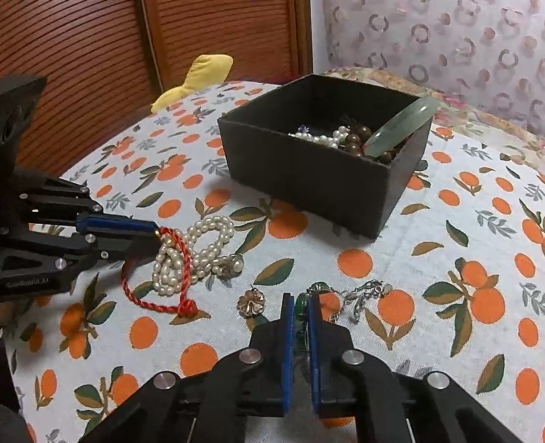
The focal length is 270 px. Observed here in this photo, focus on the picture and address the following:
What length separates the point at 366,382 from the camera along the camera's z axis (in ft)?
0.20

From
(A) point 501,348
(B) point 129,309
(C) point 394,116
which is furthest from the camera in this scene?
(C) point 394,116

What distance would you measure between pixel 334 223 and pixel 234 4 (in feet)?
3.48

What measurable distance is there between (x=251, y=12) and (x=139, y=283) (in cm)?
114.1

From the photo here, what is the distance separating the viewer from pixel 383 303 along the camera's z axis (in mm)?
134

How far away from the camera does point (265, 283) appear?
0.15 meters

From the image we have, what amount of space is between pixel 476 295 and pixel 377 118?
175 millimetres

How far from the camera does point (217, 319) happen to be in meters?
0.14

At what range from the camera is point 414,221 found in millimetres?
172

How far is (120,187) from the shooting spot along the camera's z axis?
0.25m

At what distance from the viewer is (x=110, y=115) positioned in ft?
2.33

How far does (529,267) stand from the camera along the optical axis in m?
0.13

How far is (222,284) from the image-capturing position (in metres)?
0.16

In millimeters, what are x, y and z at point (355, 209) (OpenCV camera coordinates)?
(49, -8, 157)

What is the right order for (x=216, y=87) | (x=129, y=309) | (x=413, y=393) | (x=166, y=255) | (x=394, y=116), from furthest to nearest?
1. (x=216, y=87)
2. (x=394, y=116)
3. (x=166, y=255)
4. (x=129, y=309)
5. (x=413, y=393)

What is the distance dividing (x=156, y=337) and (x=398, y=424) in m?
0.13

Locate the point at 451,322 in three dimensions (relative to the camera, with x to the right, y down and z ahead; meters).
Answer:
(0.096, 0.054, 0.117)

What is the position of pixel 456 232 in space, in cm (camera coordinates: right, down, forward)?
(12.7, 0.6, 15.9)

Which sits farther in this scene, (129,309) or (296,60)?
(296,60)

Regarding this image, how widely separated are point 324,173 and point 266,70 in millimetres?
1146

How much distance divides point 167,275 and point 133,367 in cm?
6.3

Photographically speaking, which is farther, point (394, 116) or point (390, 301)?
point (394, 116)

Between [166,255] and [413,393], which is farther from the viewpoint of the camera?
[166,255]
